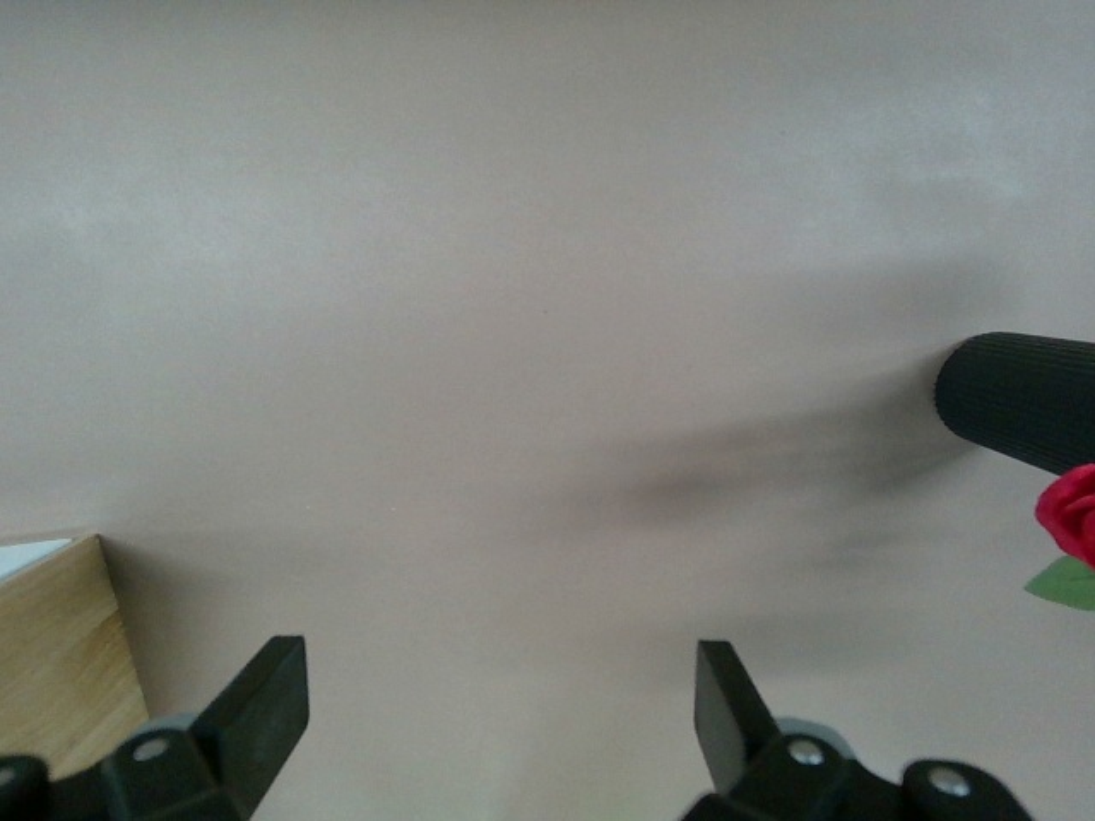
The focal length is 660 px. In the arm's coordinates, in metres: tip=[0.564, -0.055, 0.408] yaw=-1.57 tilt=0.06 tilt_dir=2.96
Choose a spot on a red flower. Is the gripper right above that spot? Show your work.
Red flower: at (1066, 505)
Going straight down, the gripper lands at: (539, 400)
Error right in the image ≈ 0.228 m
Error up in the image ≈ 0.000 m
Image right, in the arm's axes = (cos(yaw), sin(yaw)) = (cos(-1.57), sin(-1.57)) = (0.001, -1.000)
Image up, in the arm's axes = (-sin(yaw), cos(yaw)) = (1.000, 0.001)
Move = error right · image right + error up · image up = 0.228 · (0.001, -1.000) + 0.000 · (1.000, 0.001) = (0.000, -0.228) m
New position = tip + move = (0.564, -0.055) + (0.000, -0.228) = (0.564, -0.283) m
Length of the move = √(0.000² + (-0.228)²) = 0.228 m
Lined up (within 0.02 m)? 0.228 ≥ 0.02, so no
